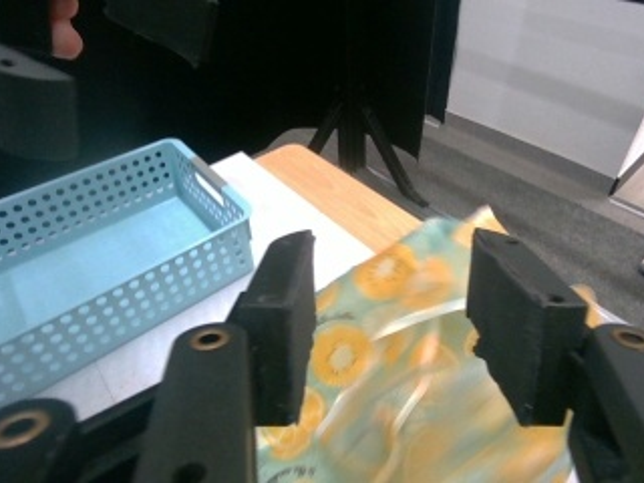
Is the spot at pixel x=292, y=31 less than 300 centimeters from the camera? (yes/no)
yes
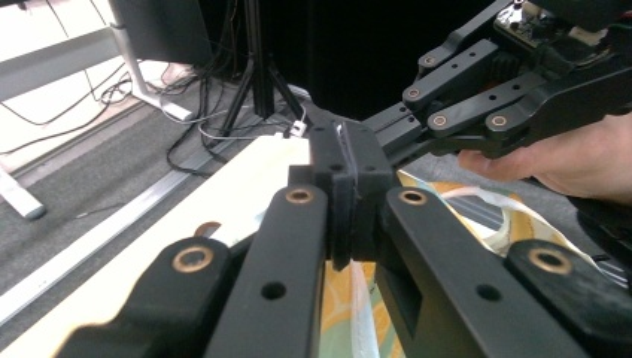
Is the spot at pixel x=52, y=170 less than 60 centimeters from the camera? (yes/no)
no
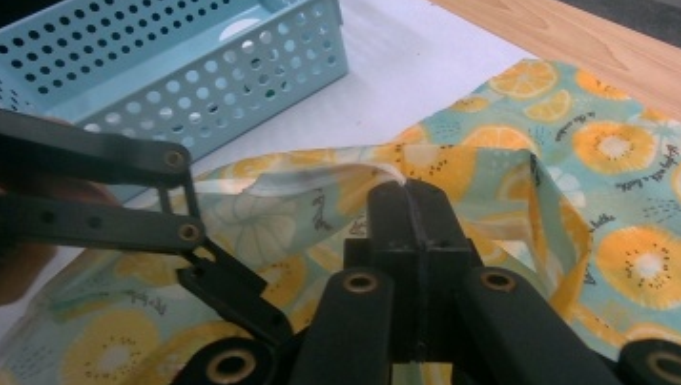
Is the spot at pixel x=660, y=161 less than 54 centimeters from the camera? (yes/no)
yes
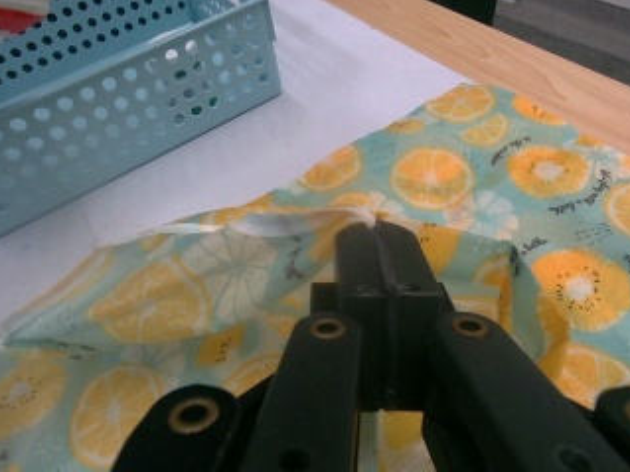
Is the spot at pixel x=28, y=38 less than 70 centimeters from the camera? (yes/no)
yes
